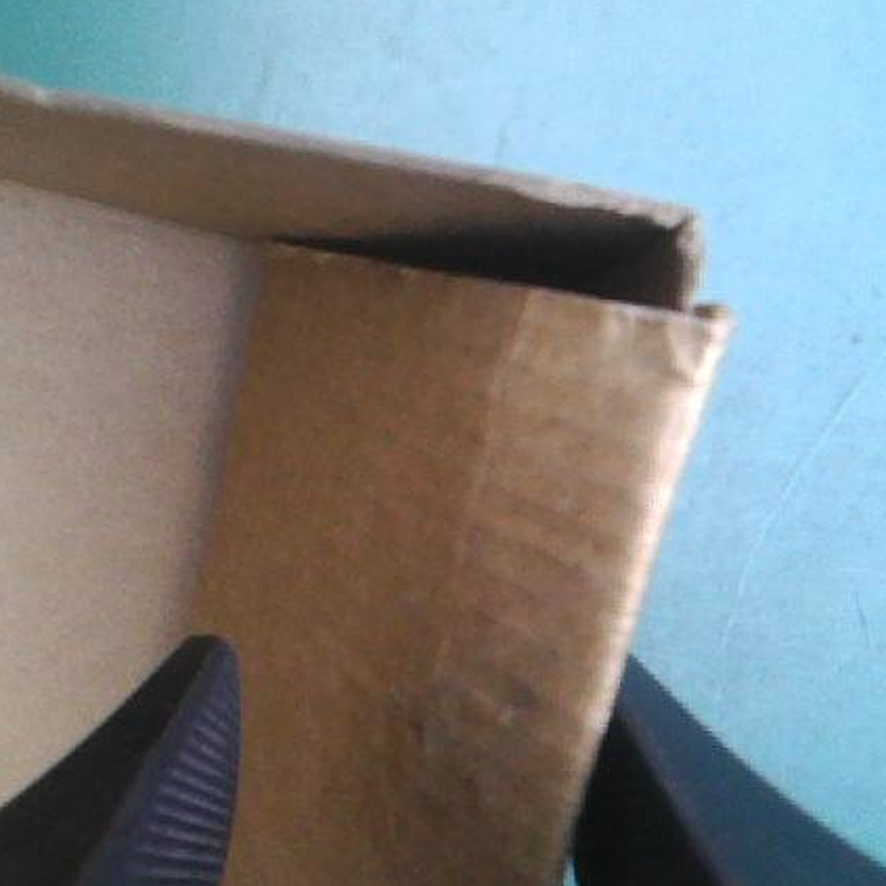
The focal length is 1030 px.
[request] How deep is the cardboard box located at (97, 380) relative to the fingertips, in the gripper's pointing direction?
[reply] Around 8.2 cm.
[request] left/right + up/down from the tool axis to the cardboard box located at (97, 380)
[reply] Left: 5.6 cm, up: 1.6 cm.
